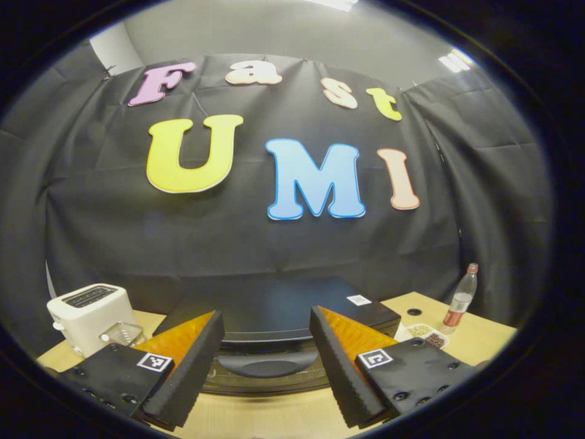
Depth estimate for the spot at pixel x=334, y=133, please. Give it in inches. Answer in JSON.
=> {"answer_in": 28}
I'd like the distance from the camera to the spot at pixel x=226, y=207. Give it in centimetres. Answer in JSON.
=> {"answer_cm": 56}
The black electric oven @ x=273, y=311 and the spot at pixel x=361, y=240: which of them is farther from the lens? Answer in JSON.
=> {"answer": "spot at pixel x=361, y=240"}
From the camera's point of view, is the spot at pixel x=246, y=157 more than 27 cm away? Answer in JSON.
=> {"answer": true}
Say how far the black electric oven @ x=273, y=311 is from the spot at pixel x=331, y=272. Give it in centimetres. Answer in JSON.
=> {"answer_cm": 40}
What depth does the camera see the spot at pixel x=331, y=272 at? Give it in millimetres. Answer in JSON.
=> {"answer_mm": 643}
